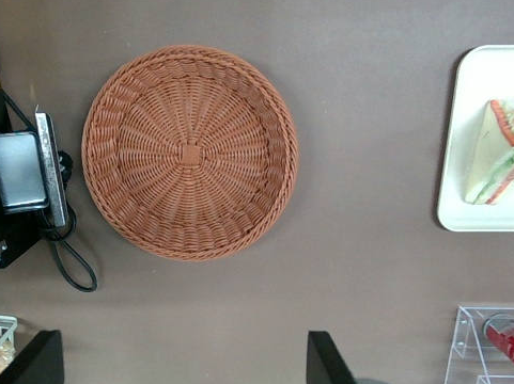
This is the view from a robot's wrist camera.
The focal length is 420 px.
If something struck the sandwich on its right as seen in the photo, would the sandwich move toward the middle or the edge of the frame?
the middle
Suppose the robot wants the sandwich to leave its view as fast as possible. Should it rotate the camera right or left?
left
